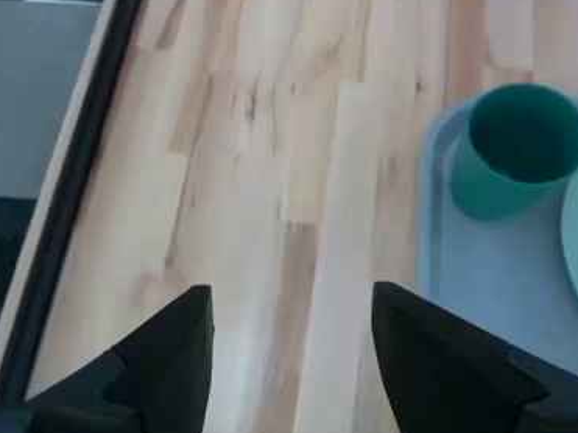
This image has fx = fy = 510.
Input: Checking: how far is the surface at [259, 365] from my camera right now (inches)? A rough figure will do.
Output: around 16 inches
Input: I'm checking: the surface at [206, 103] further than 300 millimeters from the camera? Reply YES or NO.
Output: YES
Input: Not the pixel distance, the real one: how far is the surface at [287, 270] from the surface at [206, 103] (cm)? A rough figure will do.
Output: around 19 centimeters
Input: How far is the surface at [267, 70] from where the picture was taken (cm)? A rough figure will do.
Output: around 51 centimeters
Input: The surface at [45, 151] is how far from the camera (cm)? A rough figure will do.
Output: around 144 centimeters
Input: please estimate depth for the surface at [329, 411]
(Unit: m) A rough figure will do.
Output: around 0.39 meters
